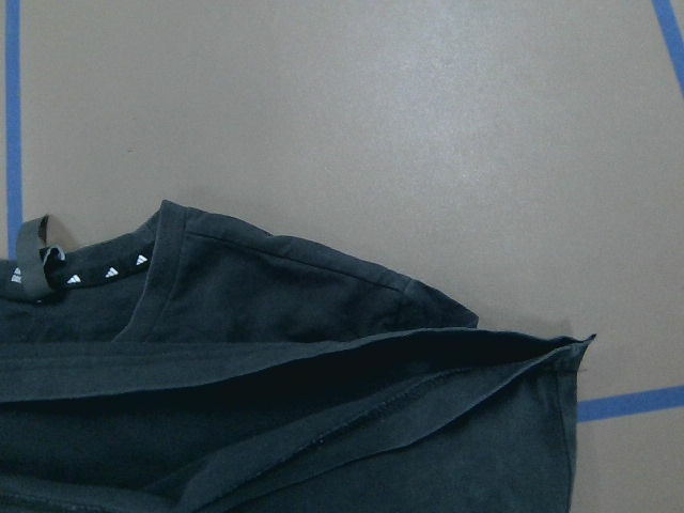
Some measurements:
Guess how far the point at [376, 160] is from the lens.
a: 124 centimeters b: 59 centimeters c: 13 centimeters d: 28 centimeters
d
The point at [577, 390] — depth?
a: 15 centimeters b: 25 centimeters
b
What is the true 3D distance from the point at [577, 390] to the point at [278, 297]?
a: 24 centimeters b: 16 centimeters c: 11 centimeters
b
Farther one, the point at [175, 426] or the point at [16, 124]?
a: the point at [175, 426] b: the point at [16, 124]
b
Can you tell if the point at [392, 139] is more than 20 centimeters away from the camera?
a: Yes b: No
a
